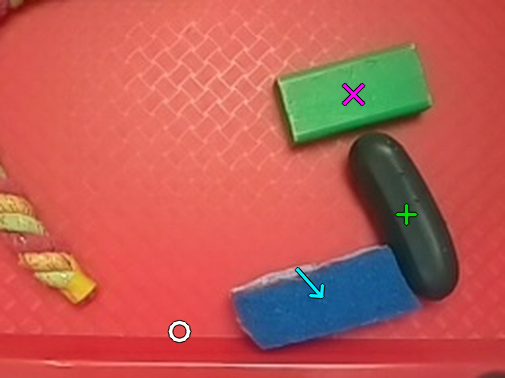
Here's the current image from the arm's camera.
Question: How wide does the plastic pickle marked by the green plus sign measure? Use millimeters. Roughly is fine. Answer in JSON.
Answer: {"answer_mm": 24}

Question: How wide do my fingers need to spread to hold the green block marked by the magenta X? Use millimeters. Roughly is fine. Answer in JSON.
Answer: {"answer_mm": 29}

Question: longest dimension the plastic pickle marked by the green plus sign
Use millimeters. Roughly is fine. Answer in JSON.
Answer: {"answer_mm": 71}

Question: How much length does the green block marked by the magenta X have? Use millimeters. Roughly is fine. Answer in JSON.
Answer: {"answer_mm": 62}

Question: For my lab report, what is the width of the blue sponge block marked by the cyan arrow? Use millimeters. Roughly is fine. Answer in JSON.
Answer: {"answer_mm": 29}

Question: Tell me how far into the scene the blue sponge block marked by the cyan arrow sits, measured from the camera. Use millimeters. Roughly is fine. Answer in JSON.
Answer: {"answer_mm": 255}

